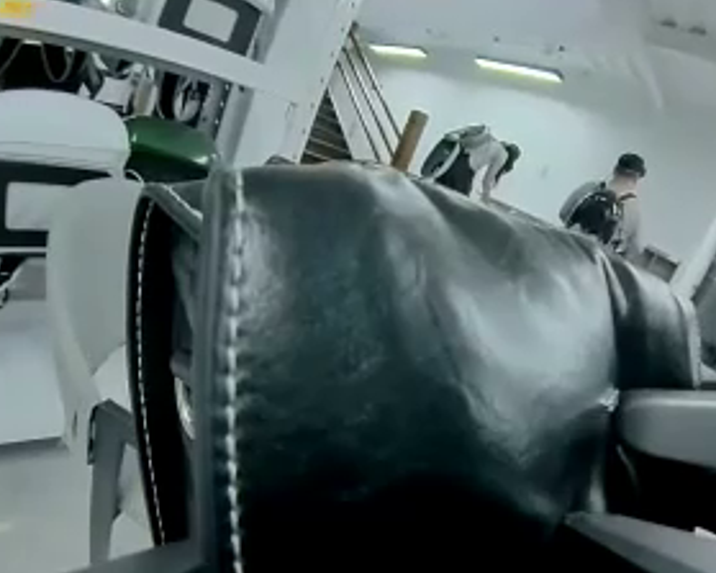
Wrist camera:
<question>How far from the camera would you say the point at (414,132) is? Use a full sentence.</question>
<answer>Looking through the camera, the point at (414,132) is about 14.5 ft away.</answer>
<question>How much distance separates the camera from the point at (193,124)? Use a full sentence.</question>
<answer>Relative to the camera, the point at (193,124) sits at a depth of 4.3 ft.</answer>
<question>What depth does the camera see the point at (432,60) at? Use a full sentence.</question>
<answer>The scene depth at the point at (432,60) is 17.6 ft.</answer>
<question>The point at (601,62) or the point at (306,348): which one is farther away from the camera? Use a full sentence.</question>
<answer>Of the point at (601,62) and the point at (306,348), the more distant from the viewpoint is the point at (601,62).</answer>
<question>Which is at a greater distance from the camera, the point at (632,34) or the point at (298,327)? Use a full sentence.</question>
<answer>Seen from the camera, of the point at (632,34) and the point at (298,327) the further one is the point at (632,34).</answer>
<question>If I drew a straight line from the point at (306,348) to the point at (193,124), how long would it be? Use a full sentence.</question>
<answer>The segment joining the point at (306,348) and the point at (193,124) has a length of 4.8 ft.</answer>
